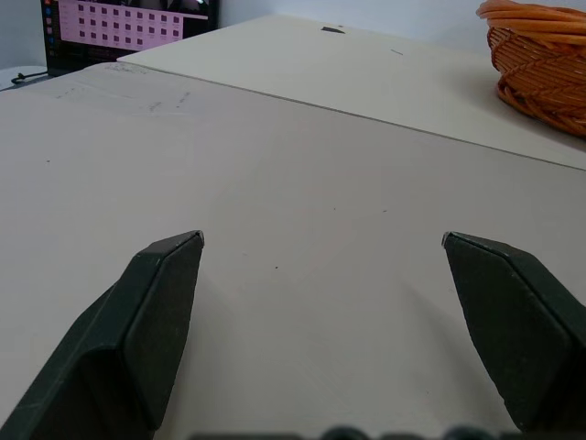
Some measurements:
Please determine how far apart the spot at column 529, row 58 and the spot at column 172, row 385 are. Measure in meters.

I get 0.330 meters.

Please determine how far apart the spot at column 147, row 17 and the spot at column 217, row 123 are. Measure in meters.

I get 0.552 meters.

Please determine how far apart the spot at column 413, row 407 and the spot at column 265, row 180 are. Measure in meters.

I get 0.113 meters.

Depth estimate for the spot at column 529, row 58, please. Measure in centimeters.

Somewhere near 27.6 centimeters.

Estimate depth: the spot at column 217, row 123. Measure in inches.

8.6 inches from the camera.

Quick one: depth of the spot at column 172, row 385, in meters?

Maybe 0.080 meters.

